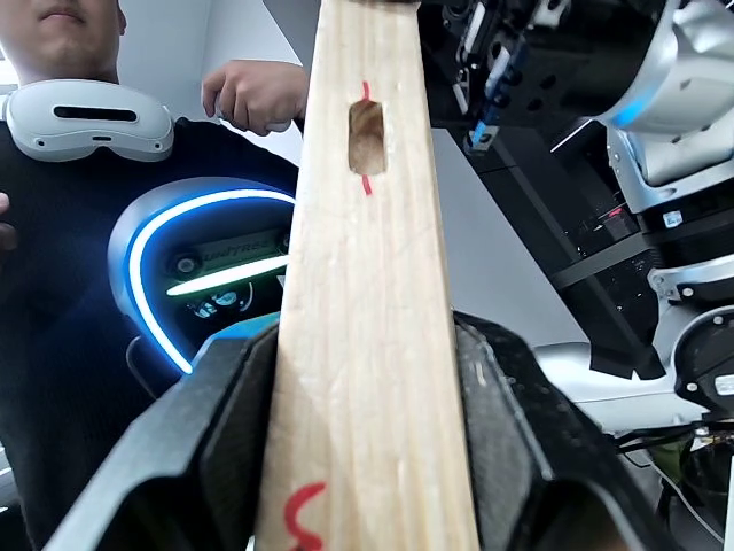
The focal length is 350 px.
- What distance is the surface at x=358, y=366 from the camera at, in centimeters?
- Around 8 centimeters
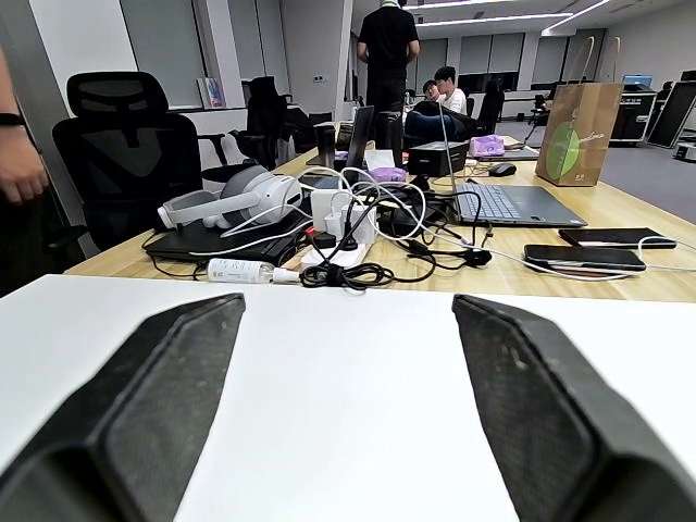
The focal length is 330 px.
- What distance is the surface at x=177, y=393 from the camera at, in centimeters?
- Around 6 centimeters
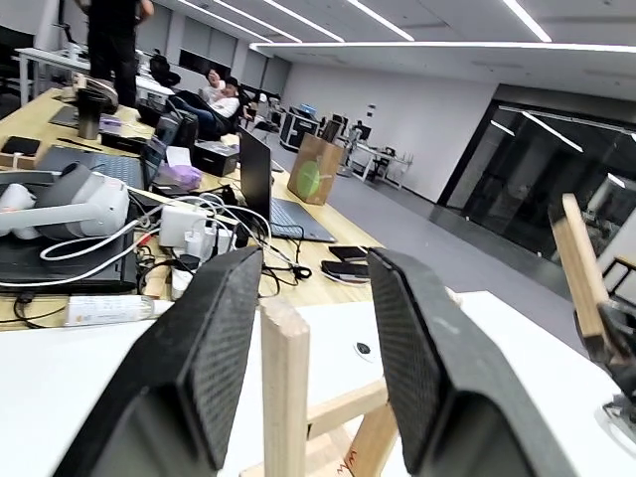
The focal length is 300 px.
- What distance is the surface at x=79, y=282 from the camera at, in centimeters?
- Around 44 centimeters
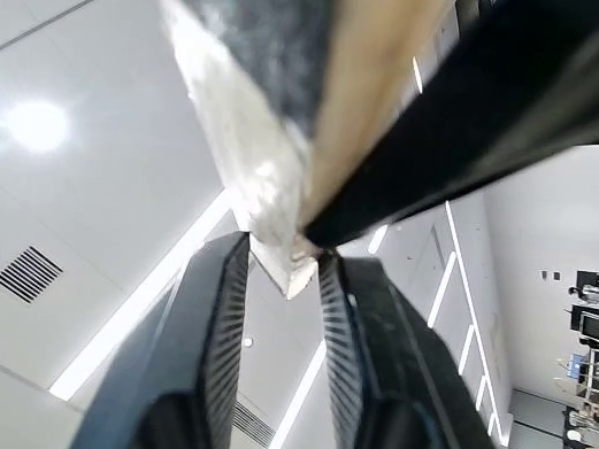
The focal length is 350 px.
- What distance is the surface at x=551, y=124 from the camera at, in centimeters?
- Around 6 centimeters
